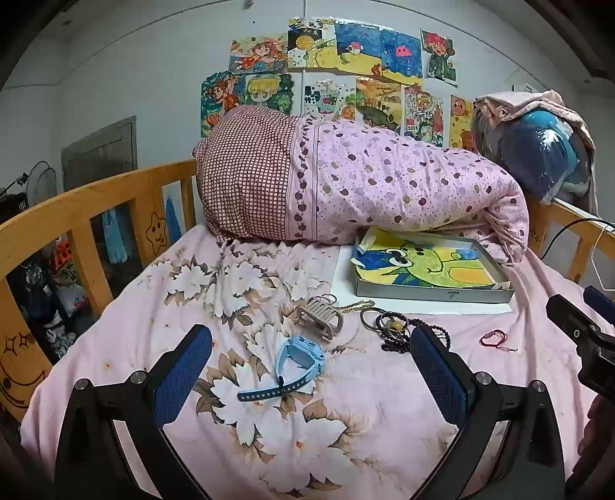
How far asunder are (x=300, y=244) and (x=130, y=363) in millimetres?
446

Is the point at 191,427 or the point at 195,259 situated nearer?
the point at 191,427

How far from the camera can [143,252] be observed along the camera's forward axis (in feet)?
1.401

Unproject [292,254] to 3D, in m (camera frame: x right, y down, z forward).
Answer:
(-0.036, -0.011, 0.523)

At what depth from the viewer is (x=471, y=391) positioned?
5.5cm

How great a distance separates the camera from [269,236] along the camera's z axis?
22.88 inches

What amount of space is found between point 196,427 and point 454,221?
69.7 centimetres

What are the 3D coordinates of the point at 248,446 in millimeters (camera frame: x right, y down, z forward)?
(-58, 179, 169)

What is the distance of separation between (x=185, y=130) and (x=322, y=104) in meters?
0.741

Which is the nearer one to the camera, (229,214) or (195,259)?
(195,259)

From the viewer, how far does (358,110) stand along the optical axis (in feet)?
3.350

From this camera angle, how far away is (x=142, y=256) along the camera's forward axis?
0.431m

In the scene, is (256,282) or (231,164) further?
(231,164)

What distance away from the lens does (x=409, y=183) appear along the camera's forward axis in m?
0.494

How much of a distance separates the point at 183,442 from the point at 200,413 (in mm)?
41

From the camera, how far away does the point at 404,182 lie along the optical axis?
496 millimetres

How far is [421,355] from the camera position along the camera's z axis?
9.2 cm
